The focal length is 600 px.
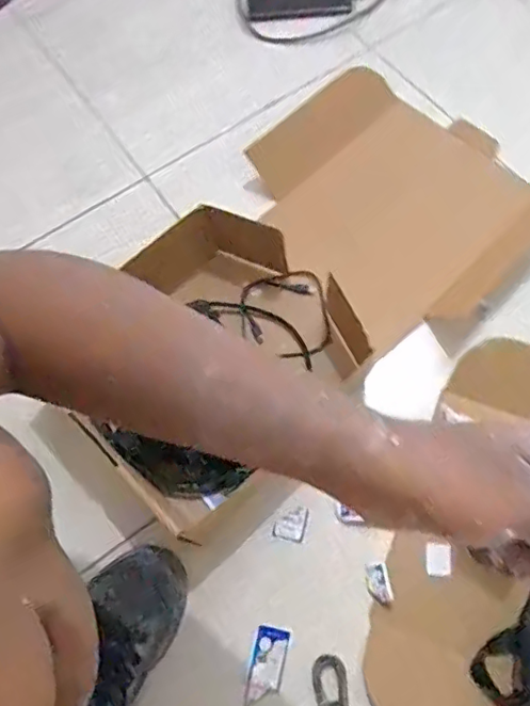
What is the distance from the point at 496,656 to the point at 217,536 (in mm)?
310

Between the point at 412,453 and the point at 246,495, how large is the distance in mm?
431

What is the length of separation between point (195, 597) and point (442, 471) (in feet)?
1.554

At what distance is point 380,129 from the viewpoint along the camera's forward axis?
0.852 metres

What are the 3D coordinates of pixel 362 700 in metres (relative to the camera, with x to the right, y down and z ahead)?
(0.100, 0.350, 0.620)

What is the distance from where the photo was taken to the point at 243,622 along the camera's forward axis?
26.04 inches

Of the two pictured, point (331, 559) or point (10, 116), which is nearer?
point (331, 559)

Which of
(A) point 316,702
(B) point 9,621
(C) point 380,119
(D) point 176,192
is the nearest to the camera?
(B) point 9,621

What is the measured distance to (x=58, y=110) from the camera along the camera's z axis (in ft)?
3.337

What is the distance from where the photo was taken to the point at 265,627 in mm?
640

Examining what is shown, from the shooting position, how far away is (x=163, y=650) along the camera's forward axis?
63.0cm

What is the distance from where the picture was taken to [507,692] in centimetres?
58.4

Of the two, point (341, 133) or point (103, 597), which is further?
point (341, 133)

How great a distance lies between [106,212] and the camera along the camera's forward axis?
0.902 metres

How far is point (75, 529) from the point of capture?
71.0 centimetres

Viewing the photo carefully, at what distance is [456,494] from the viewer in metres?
0.269

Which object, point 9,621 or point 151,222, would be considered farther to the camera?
point 151,222

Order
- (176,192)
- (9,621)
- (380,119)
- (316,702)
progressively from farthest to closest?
1. (176,192)
2. (380,119)
3. (316,702)
4. (9,621)

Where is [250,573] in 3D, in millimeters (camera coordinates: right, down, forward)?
(-14, 239, 672)

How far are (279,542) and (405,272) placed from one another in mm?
476

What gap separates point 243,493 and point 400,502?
418mm

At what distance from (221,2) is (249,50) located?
0.120 metres

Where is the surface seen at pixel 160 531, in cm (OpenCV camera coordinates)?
(-11.4, 19.7, 68.9)
